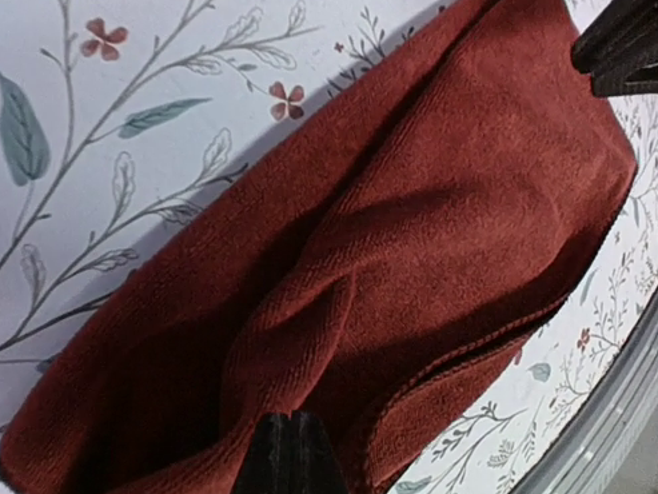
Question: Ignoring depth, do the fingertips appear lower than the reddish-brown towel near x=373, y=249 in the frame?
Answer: yes

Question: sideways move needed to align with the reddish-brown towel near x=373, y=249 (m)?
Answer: 0.027 metres right

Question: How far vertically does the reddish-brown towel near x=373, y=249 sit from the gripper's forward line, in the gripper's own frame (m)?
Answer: 0.011 metres up

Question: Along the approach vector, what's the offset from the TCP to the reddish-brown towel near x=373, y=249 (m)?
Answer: 0.061 metres

